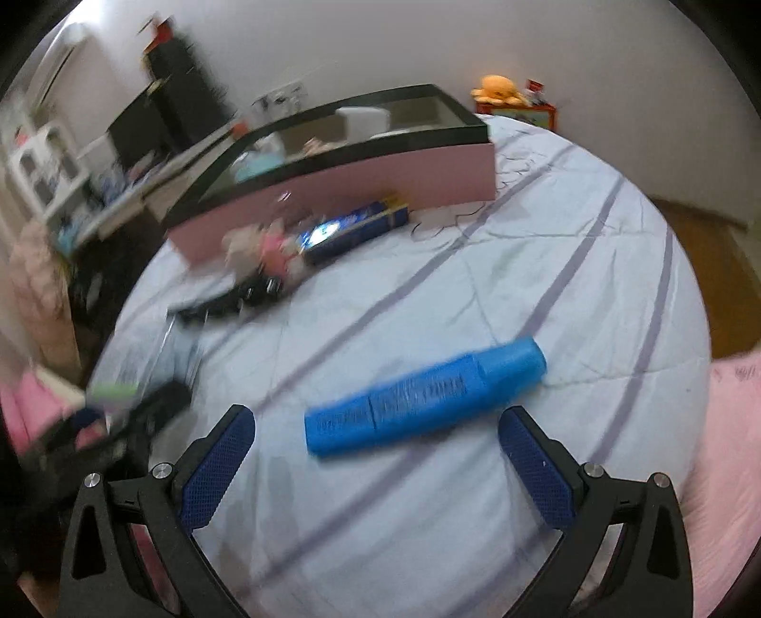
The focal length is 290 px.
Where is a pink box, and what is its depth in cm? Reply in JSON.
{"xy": [356, 190], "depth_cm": 19.2}
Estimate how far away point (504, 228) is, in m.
0.169
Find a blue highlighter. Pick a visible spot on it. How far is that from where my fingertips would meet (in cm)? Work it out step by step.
Where the fingertips would meet: at (377, 406), depth: about 12.9 cm
Blue highlighter: at (428, 394), depth: about 10.9 cm
Ahead = object depth - fingertip depth = 10.9 - 12.9 = -2.0 cm
Right of the fingertips: about 1.9 cm
Down from the fingertips: about -1.0 cm
Distance = sqrt(ahead^2 + right^2 + down^2) = sqrt((-2.0)^2 + 1.9^2 + (-1.0)^2) = 2.9 cm
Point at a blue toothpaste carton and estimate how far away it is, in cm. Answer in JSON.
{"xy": [356, 227], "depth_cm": 18.4}
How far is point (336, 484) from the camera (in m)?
0.105
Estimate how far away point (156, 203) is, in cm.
92.2
